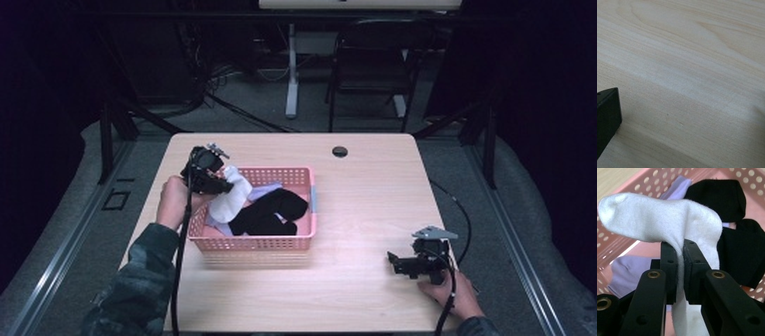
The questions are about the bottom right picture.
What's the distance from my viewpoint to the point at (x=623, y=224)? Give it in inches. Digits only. 4.5
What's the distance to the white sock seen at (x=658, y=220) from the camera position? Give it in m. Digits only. 0.104
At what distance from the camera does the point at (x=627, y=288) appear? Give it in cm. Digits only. 21.8
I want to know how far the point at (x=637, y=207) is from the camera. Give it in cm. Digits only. 10.8
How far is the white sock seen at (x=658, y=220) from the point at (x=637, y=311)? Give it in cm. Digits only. 6.7
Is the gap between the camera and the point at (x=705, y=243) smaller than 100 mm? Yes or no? No
